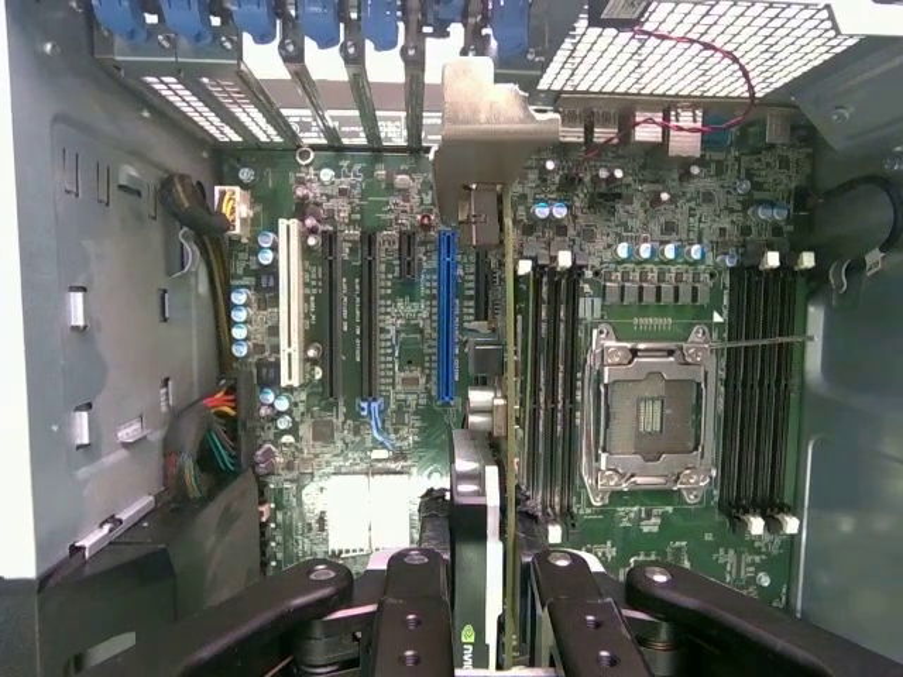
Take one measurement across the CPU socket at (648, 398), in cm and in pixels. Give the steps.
Real size ≈ 8.2 cm
Endpoints: (647, 488), (649, 342)
Size in pixels = sqrt((649 - 647)^2 + (488 - 342)^2) = 146 px
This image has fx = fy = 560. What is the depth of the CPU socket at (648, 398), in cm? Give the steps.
Distance = focal length * real size / size in pixels = 560 * 8.2 / 146 = 31.5 cm
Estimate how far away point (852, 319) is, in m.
0.29
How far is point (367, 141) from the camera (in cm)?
28.1
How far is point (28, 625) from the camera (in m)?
0.15
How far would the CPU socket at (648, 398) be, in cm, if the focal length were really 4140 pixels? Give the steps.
Distance = focal length * real size / size in pixels = 4140 * 8.2 / 146 = 232.5 cm
